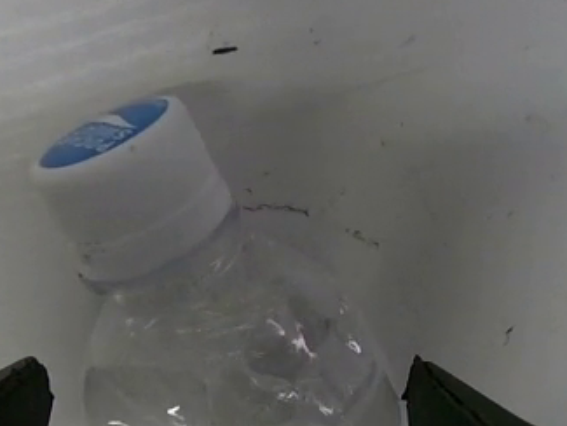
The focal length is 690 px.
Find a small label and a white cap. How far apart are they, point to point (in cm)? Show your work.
Small label: at (103, 133), depth: about 13.7 cm
White cap: at (129, 184), depth: about 13.5 cm
Difference in the image plane: about 1.2 cm
Depth difference = 13.7 - 13.5 = 0.2 cm
Straight-line distance = sqrt(difference in the image plane^2 + depth difference^2) = sqrt(1.2^2 + 0.2^2) = 1.2 cm
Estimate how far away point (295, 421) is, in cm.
16.2
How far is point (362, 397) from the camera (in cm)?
16.7
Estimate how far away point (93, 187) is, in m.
0.14
